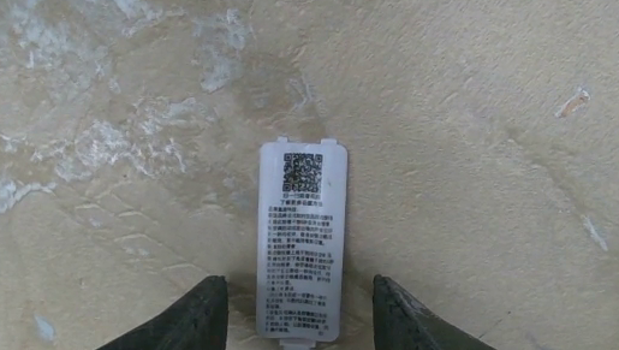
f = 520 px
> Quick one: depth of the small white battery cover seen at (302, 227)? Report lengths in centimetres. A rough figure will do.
15 centimetres
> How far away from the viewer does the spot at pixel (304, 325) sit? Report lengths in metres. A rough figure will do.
0.15 metres
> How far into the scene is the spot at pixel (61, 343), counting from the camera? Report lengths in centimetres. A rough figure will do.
16 centimetres
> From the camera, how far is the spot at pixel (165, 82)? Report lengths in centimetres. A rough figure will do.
14 centimetres
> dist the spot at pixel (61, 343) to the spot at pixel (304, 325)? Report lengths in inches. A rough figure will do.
3 inches
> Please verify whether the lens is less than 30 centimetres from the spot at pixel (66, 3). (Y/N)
Y
